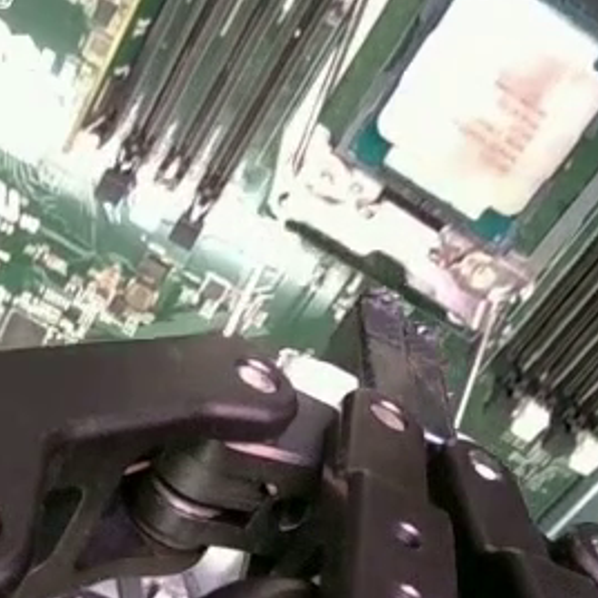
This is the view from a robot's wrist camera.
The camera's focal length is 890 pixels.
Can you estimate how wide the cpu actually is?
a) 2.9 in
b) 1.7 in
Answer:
b
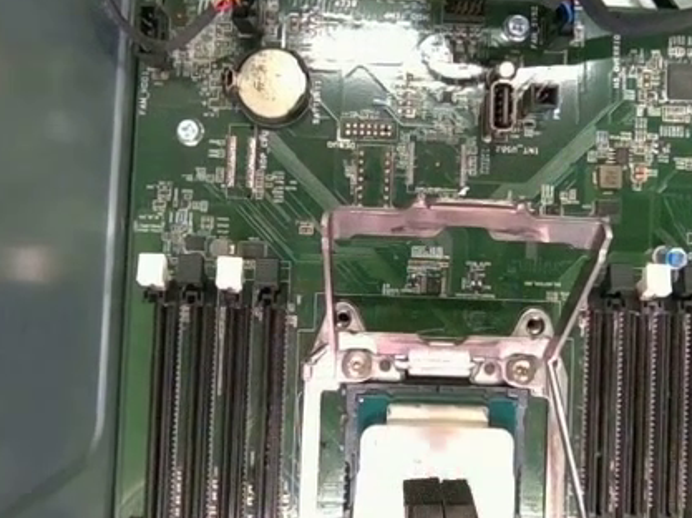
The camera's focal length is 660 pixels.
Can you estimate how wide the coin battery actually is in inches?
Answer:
0.9 in
